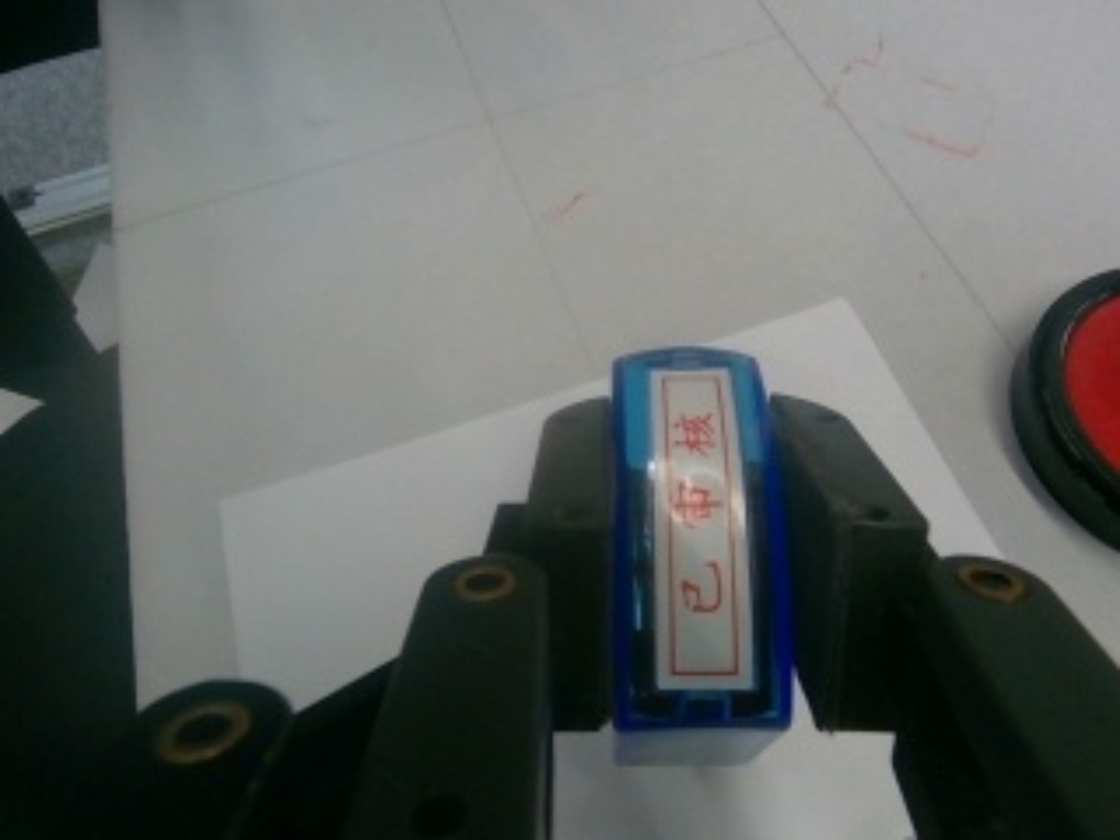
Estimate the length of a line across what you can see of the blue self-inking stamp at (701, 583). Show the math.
Physical span ≈ 4.8 cm
Edge pixels: (701, 351), (701, 761)
Apparent span = 761 - 351 = 410 px
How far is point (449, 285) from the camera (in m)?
0.19
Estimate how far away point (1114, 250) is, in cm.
18.6
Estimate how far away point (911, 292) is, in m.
0.18
